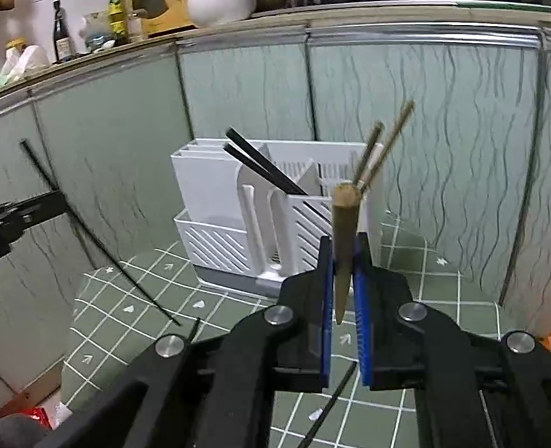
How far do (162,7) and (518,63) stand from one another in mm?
1164

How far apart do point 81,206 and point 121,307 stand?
18.53 inches

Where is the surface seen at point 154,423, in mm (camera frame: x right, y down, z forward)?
(-25, 39, 57)

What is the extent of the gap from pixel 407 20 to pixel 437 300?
1.479 ft

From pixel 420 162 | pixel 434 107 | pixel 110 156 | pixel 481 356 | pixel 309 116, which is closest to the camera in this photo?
pixel 481 356

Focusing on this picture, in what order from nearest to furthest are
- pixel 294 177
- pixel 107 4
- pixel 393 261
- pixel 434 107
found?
pixel 294 177, pixel 393 261, pixel 434 107, pixel 107 4

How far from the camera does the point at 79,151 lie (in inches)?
30.19

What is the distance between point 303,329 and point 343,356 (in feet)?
0.99

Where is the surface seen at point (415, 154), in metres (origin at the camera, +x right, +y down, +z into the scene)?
(0.264, -0.128, 0.615)

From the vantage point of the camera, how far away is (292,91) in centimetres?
71.8

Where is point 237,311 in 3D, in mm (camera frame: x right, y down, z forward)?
(-50, 112, 436)

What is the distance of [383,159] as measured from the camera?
28.1cm

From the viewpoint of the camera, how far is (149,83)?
87.0cm

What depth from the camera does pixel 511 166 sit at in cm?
50.1

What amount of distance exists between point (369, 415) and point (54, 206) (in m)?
0.32

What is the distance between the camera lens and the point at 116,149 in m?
0.85

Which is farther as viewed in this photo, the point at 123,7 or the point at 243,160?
the point at 123,7

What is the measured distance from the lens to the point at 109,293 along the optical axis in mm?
489

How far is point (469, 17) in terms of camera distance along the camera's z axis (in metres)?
0.42

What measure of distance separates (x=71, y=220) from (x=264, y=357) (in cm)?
89.4

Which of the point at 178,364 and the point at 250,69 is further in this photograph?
the point at 250,69

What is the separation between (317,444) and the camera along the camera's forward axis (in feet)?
0.91

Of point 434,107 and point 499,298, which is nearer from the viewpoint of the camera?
point 434,107
